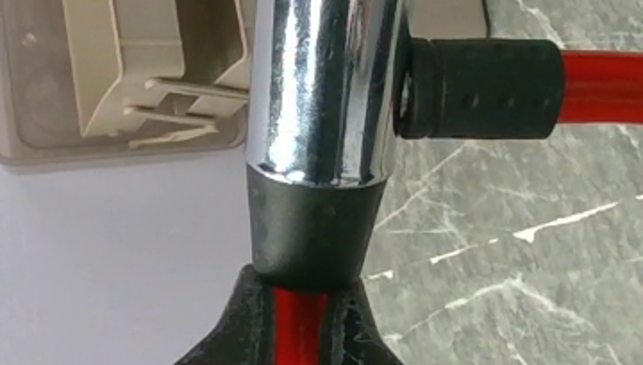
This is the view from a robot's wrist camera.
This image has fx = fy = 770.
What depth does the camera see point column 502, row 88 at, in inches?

Roughly 5 in.

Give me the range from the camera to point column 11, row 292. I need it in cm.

Roughly 67 cm.

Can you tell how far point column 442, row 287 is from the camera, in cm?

Roughly 64 cm.

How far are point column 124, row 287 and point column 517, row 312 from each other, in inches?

Roughly 14 in.

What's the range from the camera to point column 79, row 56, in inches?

Roughly 26 in.

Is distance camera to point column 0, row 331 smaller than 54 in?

Yes.

